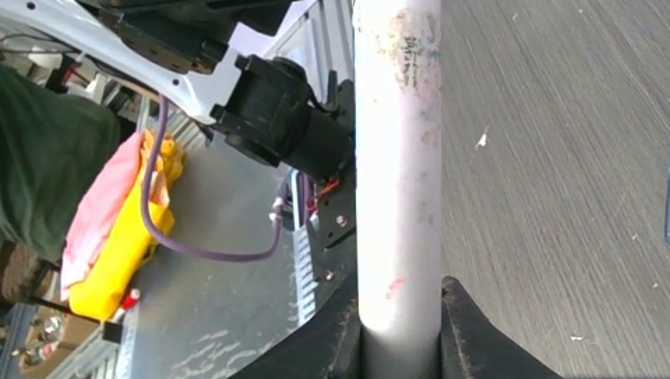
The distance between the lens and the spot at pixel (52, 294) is 91.5 in.
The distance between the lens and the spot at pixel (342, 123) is 25.2 in.
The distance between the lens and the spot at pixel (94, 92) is 57.2 in.
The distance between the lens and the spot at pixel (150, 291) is 34.3 in.
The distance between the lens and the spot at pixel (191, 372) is 27.0 in.
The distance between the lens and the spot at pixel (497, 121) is 18.9 in.
